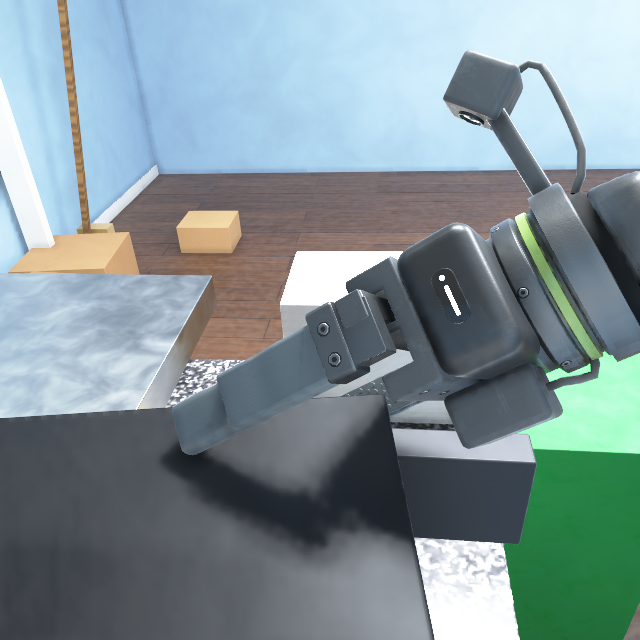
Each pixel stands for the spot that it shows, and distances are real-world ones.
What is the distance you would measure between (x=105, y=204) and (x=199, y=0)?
4.895ft

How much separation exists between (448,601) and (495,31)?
395.8cm

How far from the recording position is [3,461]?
0.769ft

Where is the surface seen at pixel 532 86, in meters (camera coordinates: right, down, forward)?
(1.426, -1.566, 3.882)

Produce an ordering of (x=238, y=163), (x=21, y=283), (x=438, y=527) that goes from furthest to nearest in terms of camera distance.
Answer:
(x=238, y=163) → (x=21, y=283) → (x=438, y=527)

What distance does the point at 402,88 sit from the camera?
13.070 feet

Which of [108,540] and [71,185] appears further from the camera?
[71,185]

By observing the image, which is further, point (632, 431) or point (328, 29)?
point (328, 29)

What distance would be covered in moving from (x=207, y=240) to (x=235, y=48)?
5.202ft

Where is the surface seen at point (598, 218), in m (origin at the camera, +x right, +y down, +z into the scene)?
(0.094, -0.034, 0.194)

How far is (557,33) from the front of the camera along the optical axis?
3697 mm

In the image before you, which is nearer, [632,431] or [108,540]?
[108,540]

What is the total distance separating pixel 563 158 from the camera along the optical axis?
13.497 ft

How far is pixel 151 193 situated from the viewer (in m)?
4.18

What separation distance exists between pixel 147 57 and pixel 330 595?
14.788 feet

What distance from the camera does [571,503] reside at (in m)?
1.02

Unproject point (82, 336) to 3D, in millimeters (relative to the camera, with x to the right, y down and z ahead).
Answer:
(-353, 24, 859)

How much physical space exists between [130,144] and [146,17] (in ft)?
2.77

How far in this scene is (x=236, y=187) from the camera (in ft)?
13.75

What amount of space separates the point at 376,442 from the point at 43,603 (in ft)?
0.42

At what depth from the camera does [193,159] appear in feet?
14.55

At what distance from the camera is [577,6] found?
11.825 feet

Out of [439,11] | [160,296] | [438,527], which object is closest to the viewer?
[438,527]
